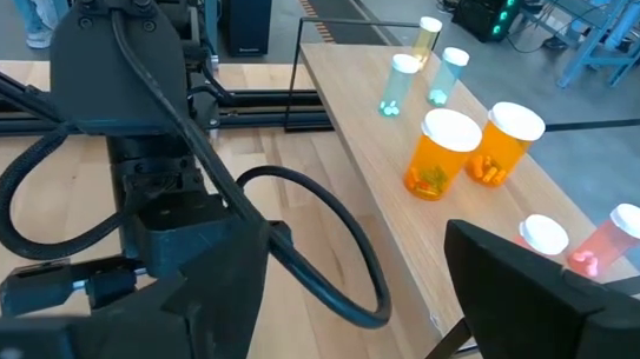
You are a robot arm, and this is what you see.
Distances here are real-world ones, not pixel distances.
The estimated distance from the spot at pixel column 404, row 339 to the spot at pixel column 57, row 163 is 46.1 cm.
From the spot at pixel column 624, row 187 to the spot at pixel column 460, row 98 it is 227.5 cm.
The spot at pixel column 599, row 111 and the spot at pixel column 237, row 51 differ in depth, and the closer of them is the spot at pixel column 237, row 51.
The spot at pixel column 404, row 339 sits 38.5 cm from the camera.
Taking depth into account, the spot at pixel column 410, row 66 and the spot at pixel column 599, row 111 are 314.6 cm apart.
The spot at pixel column 410, row 66 lies at roughly 37.4 cm from the camera.
From the viewpoint of this photo, the spot at pixel column 460, row 98 is 46.2 cm away.
